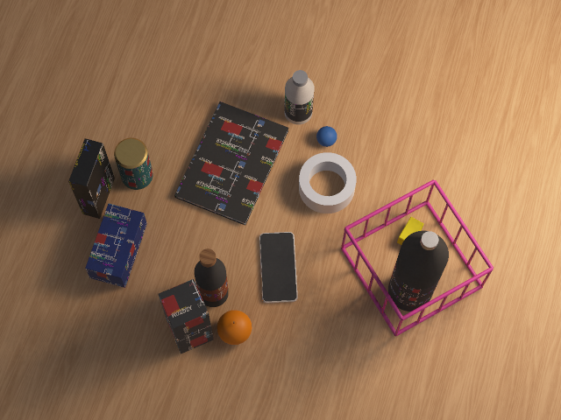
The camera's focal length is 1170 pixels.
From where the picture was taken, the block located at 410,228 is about 7.7 feet away.
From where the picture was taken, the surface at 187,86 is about 8.1 feet away.
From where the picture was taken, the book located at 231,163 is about 7.9 feet away.
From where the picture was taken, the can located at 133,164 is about 7.5 feet away.
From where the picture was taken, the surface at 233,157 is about 7.9 feet away.
